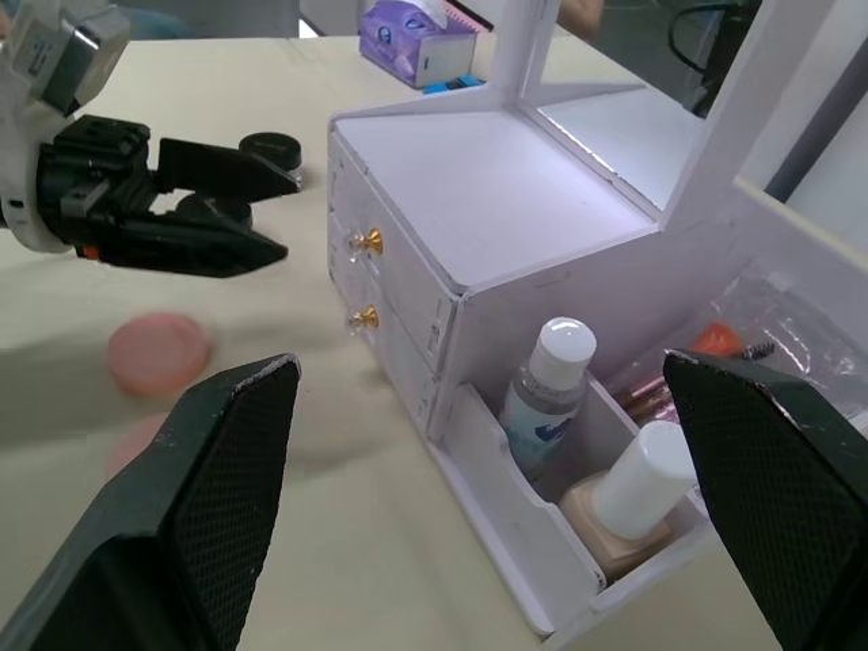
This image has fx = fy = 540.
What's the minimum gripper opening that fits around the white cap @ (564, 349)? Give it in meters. 0.02 m.
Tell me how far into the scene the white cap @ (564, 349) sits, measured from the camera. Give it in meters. 0.21 m.
